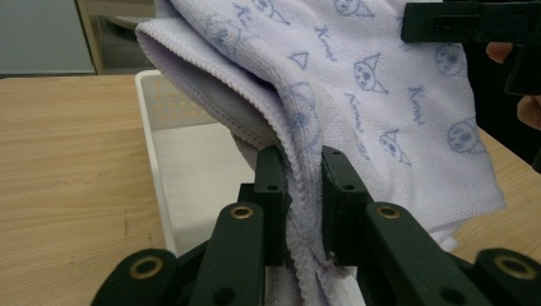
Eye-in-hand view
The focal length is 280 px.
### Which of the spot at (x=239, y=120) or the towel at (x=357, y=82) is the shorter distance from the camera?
The spot at (x=239, y=120).

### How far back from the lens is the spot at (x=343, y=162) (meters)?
Roughly 0.092 meters.

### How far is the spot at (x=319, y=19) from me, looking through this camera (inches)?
Roughly 6.9 inches.

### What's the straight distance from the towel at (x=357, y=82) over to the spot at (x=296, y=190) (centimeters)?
Roughly 10.9 centimeters.

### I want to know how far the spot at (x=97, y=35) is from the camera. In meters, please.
Roughly 1.374 meters.

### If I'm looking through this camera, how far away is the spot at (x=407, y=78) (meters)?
Roughly 0.185 meters.

